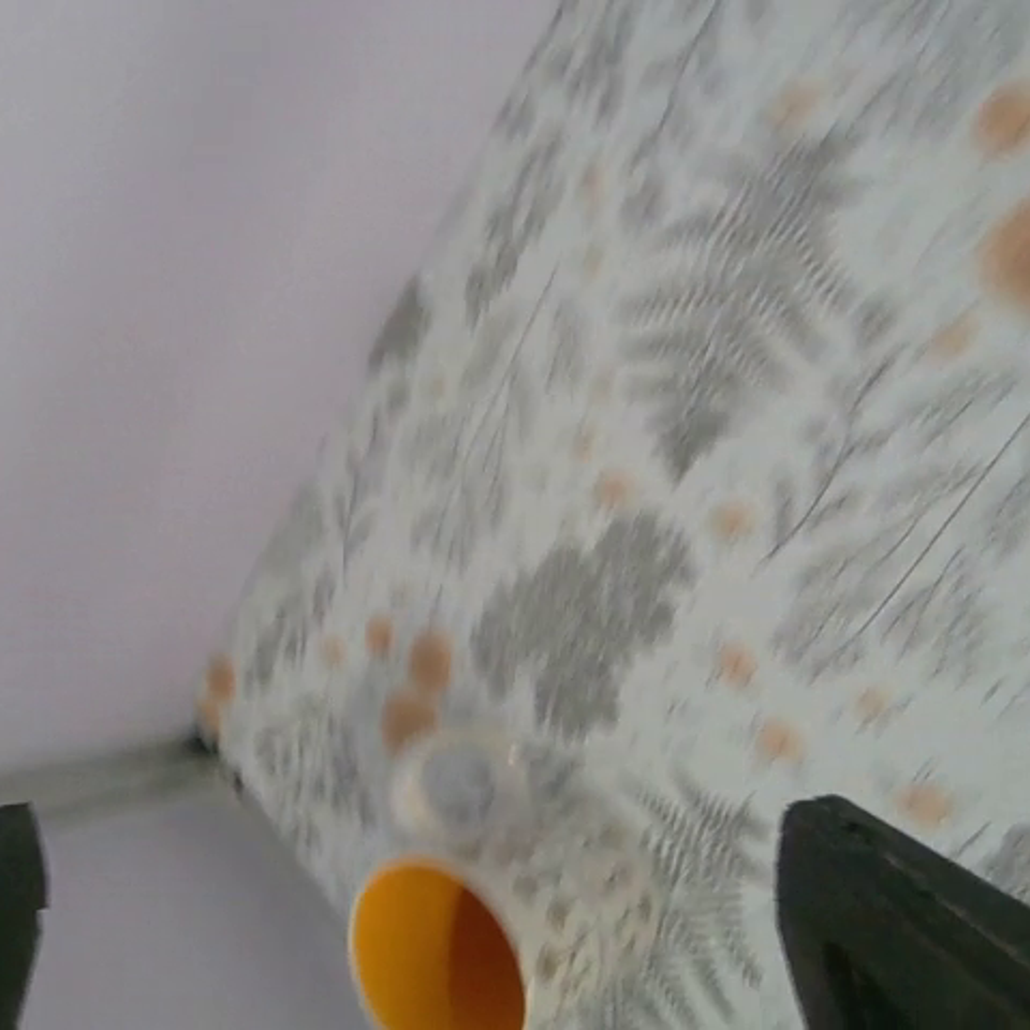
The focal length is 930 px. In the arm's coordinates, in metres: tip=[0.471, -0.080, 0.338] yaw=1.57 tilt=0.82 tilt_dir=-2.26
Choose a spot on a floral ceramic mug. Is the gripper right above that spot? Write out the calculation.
Floral ceramic mug: at (505, 913)
Going straight down, the gripper lands at: (965, 626)
Error right in the picture: about -0.131 m
Error up in the picture: about -0.101 m
Picture right, in the arm's axes = (cos(yaw), sin(yaw)) = (cos(1.57), sin(1.57)) = (0.001, 1.000)
Picture up, in the arm's axes = (-sin(yaw), cos(yaw)) = (-1.000, 0.001)
Move = error right * picture right + error up * picture up = -0.131 * (0.001, 1.000) + (-0.101) * (-1.000, 0.001) = (0.101, -0.131) m
New position = tip + move = (0.471, -0.080) + (0.101, -0.131) = (0.572, -0.211) m
Length of the move = sqrt(0.101^2 + (-0.131)^2) = 0.165 m
Lined up (within 0.02 m)? 0.165 >= 0.02, so no
